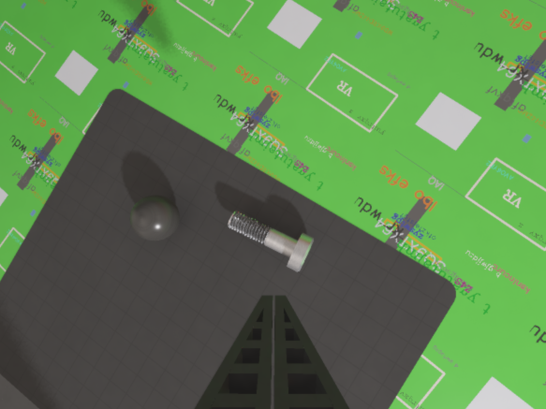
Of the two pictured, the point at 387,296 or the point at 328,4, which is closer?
the point at 387,296

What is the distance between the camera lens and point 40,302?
11.33 inches

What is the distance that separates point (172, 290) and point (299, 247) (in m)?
0.13

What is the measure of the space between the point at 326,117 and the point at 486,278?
7.24 inches

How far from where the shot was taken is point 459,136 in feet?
0.75

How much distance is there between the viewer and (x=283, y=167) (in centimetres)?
25.3

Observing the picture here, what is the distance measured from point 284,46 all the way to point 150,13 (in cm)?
14.5

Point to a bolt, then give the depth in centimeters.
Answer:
(273, 239), 22.7 centimeters

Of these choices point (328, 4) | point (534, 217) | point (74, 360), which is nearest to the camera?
point (534, 217)

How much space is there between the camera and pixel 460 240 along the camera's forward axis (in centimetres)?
22.4

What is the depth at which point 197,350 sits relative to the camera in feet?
0.84

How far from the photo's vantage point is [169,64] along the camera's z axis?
0.913 ft

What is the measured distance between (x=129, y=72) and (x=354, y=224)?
0.869 feet

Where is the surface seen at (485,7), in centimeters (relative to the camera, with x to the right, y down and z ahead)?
(17.9, -16.6, 23.0)

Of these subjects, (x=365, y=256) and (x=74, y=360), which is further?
(x=74, y=360)

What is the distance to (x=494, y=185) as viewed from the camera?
0.22 m

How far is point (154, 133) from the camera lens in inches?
10.88

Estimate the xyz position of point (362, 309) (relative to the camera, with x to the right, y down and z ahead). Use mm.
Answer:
(75, 87, 234)
